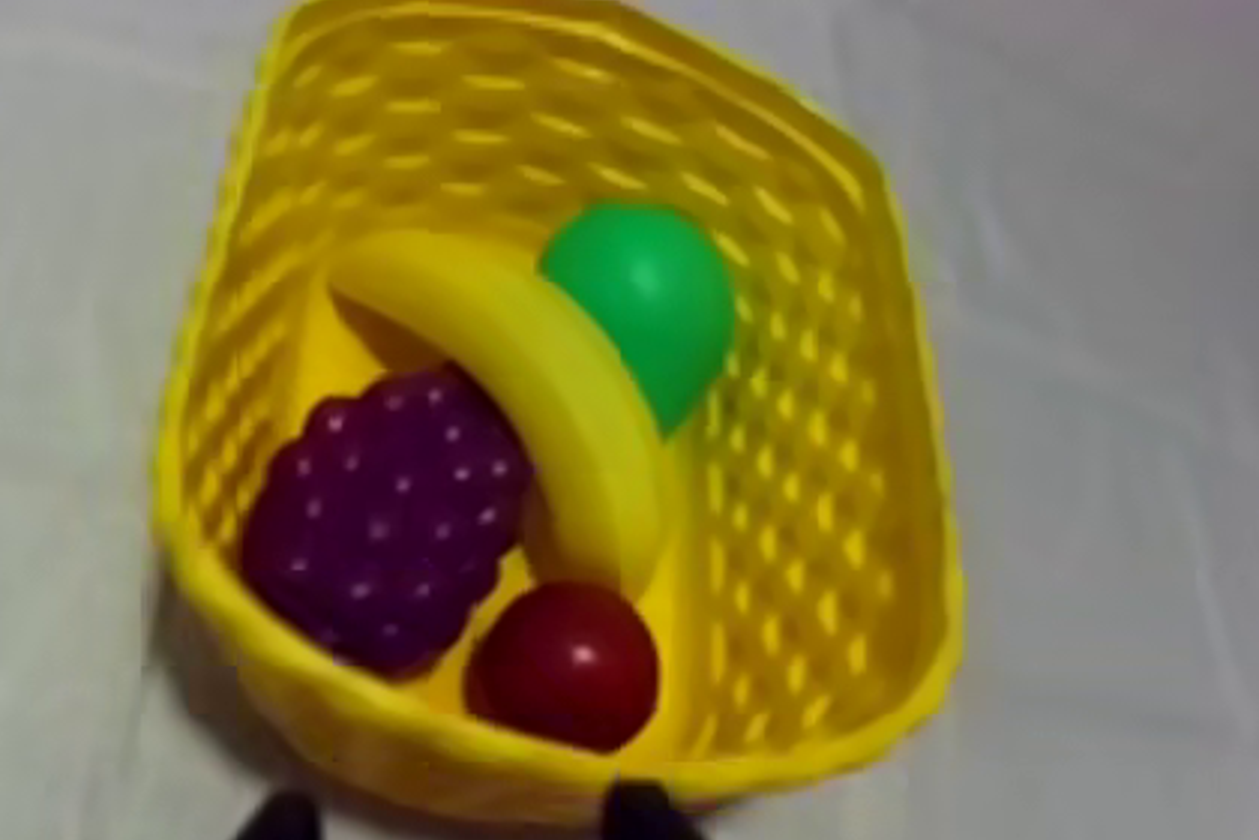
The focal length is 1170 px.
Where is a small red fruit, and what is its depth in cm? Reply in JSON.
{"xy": [565, 664], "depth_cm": 29.0}
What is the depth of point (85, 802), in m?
0.278
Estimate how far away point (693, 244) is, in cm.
33.2
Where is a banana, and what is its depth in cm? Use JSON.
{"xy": [529, 382], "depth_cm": 30.7}
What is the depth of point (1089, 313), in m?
0.488
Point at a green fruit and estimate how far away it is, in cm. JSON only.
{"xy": [639, 292], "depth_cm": 32.4}
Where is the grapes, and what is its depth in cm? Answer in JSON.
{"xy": [388, 511], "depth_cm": 28.8}
